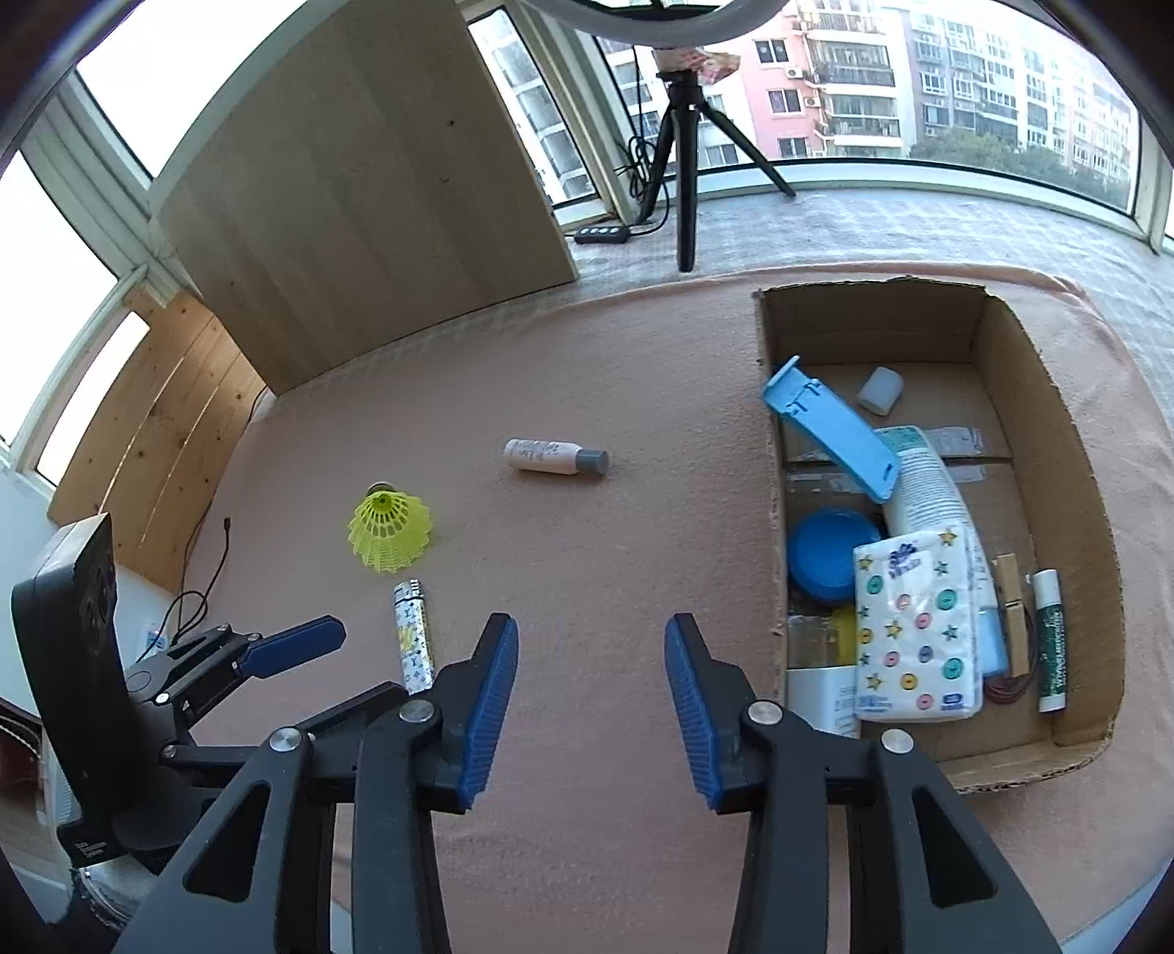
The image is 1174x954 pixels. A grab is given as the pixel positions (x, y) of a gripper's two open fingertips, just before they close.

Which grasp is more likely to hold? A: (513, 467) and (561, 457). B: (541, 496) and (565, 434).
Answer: B

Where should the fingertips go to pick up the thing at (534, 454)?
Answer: [[548, 489], [568, 440]]

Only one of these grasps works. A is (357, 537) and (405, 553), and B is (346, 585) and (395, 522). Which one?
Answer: A

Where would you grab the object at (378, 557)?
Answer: [[360, 561], [432, 494]]

